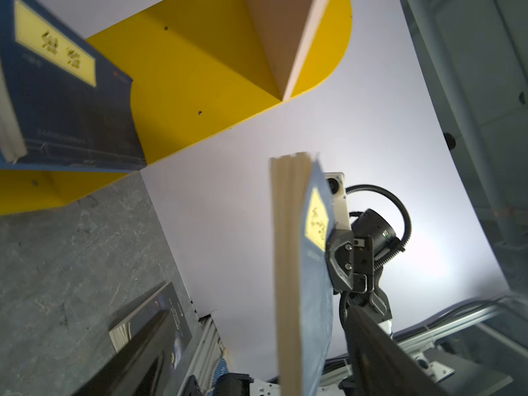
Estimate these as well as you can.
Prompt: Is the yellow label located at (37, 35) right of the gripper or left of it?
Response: left

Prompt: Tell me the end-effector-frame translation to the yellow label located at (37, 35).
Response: 18.7 cm to the left, then 11.7 cm up, then 17.2 cm forward

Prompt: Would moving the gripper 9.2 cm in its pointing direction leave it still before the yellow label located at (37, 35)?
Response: Yes

